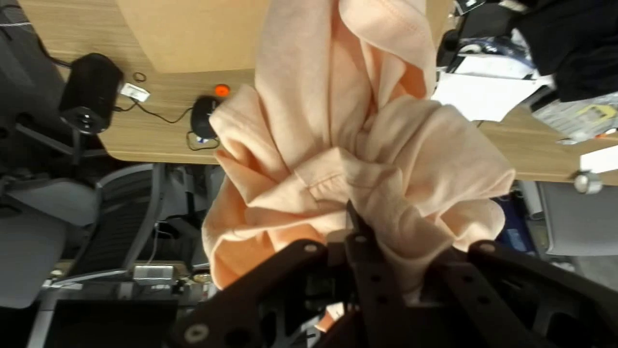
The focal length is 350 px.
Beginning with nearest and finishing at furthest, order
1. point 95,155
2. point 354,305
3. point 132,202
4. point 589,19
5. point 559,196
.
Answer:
1. point 354,305
2. point 589,19
3. point 559,196
4. point 132,202
5. point 95,155

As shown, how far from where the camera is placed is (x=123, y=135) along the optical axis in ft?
4.002

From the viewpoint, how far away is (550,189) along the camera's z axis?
166.7 cm

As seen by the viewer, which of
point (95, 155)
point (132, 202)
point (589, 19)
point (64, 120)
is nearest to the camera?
point (589, 19)

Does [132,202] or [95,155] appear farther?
[95,155]

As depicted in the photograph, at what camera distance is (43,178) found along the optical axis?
86.44 inches

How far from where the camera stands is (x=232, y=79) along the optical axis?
1003 millimetres

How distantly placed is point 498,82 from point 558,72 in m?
0.147

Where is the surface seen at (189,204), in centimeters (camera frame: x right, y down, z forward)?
(-69.5, 16.5, 203.6)

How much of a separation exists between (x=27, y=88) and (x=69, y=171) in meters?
0.686

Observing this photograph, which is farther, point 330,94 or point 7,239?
point 7,239

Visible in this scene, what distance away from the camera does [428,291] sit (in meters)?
0.111

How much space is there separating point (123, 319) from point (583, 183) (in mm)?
3626

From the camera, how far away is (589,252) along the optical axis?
5.126ft

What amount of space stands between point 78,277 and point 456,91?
195.1 cm

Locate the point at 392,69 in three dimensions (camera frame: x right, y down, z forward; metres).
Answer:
(0.039, -0.050, 0.167)

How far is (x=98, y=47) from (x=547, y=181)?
5.926ft

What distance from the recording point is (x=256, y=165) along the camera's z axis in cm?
18.2

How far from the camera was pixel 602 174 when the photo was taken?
5.095ft

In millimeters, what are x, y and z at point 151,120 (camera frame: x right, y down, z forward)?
(-515, -182, 1151)

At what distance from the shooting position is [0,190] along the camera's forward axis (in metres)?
2.143

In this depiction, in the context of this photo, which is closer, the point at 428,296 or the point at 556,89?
the point at 428,296

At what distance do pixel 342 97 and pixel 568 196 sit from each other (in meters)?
1.892
